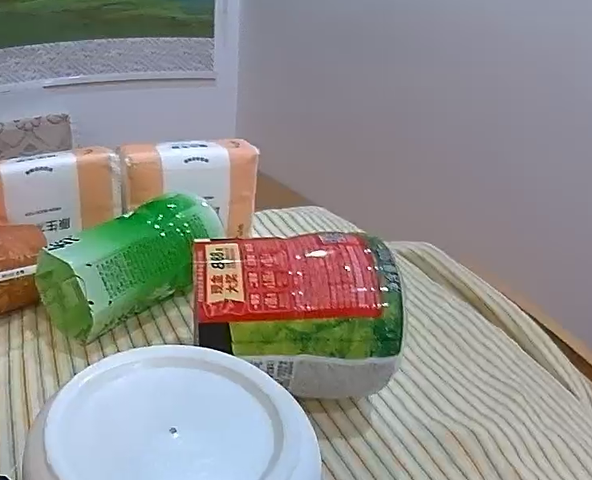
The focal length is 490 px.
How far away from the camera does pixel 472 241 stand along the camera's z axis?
104.6 cm

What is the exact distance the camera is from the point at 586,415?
28.2cm

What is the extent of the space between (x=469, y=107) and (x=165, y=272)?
90.3 cm

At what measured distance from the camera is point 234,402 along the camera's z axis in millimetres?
111

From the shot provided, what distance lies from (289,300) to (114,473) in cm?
13.5

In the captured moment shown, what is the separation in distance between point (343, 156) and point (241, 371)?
1.31m

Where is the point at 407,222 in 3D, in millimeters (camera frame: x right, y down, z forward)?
(279, -51, 1214)

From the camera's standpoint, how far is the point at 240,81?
182.0 cm

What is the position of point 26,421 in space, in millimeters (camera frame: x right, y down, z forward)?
(-131, 87, 203)

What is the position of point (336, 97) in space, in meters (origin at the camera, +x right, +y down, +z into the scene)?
(0.129, -0.408, 1.377)

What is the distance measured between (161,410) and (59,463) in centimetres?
2.8

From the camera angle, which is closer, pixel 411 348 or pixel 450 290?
pixel 411 348

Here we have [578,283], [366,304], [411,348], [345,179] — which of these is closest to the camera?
[366,304]

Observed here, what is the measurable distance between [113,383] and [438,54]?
111.2cm

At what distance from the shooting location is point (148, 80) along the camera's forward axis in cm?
165.6

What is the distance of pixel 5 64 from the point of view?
136.3cm

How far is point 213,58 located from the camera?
68.99 inches

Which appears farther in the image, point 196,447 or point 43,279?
point 43,279

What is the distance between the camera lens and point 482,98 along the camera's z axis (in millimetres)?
970

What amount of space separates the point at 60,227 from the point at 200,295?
7.39 inches

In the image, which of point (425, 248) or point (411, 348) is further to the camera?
point (425, 248)

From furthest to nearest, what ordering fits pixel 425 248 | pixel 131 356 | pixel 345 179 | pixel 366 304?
pixel 345 179, pixel 425 248, pixel 366 304, pixel 131 356

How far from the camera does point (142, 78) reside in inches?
64.57
